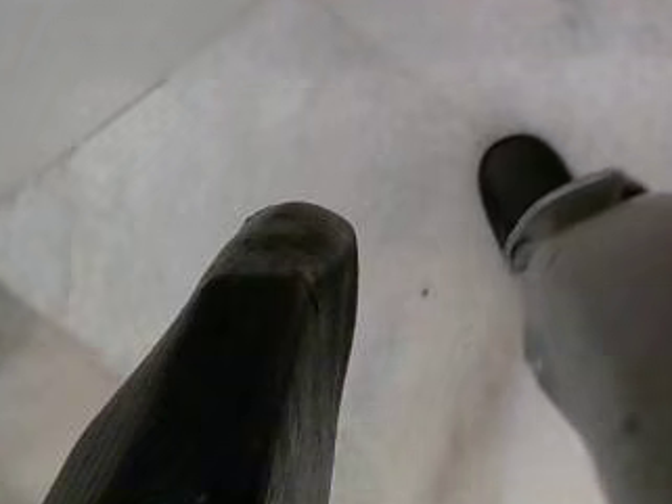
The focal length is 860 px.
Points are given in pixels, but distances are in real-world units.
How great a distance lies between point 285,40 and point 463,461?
13.50 inches

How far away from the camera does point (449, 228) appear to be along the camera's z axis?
631 millimetres

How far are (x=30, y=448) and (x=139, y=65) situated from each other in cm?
30.5

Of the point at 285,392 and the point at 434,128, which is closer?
the point at 285,392

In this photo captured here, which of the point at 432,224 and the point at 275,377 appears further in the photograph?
the point at 432,224

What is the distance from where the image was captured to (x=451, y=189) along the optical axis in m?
0.626

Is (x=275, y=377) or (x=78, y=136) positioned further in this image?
(x=78, y=136)

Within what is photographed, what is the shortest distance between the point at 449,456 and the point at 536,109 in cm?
27.2

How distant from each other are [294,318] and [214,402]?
11 mm

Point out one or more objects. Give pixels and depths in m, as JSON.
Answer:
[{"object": "floor", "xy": [116, 42], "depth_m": 0.647}]

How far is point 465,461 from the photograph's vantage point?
2.153 ft

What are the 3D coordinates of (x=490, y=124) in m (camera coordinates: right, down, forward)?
(0.113, -0.094, 0.613)

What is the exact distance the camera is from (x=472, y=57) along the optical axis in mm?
607

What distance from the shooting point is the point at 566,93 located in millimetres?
601

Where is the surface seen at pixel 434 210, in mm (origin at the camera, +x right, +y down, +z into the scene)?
(73, -32, 630)

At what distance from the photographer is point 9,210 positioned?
2.228 feet

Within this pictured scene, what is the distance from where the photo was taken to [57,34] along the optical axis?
0.653 meters

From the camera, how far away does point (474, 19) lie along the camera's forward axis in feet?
1.977
